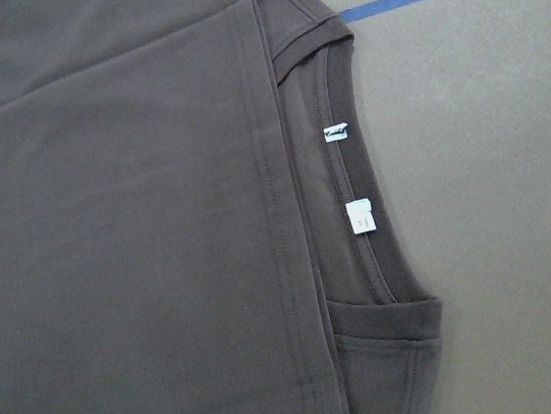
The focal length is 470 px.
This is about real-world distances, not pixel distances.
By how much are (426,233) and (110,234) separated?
20.2cm

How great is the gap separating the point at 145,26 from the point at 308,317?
25.4 centimetres

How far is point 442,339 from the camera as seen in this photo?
0.779ft

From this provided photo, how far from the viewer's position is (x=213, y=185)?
0.301 metres

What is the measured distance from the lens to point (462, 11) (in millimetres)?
282

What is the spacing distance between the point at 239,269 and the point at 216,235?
2.7cm

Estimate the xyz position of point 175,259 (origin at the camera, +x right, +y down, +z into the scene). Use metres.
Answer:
(-0.063, 0.033, 0.295)

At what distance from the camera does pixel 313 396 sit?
9.73 inches

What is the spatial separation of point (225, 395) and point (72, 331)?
0.376 ft

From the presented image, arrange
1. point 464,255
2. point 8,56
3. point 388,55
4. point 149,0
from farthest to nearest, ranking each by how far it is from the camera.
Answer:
point 8,56 → point 149,0 → point 388,55 → point 464,255

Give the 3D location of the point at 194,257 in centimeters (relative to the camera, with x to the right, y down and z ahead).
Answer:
(-5.1, 3.1, 29.1)

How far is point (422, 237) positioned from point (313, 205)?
0.063 metres

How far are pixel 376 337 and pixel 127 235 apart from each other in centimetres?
17.1

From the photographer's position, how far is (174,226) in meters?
0.301

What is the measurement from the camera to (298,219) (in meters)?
0.276

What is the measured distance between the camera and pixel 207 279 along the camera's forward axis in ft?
0.932

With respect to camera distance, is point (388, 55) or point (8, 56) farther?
point (8, 56)

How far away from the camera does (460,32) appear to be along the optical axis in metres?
0.279

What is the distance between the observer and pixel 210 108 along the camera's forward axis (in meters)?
0.318

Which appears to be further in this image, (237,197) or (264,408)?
(237,197)

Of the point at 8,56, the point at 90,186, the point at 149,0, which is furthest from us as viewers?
the point at 8,56

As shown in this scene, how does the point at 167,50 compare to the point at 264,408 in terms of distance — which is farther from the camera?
the point at 167,50

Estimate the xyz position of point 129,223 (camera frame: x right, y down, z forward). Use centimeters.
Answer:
(-9.7, 1.1, 31.3)
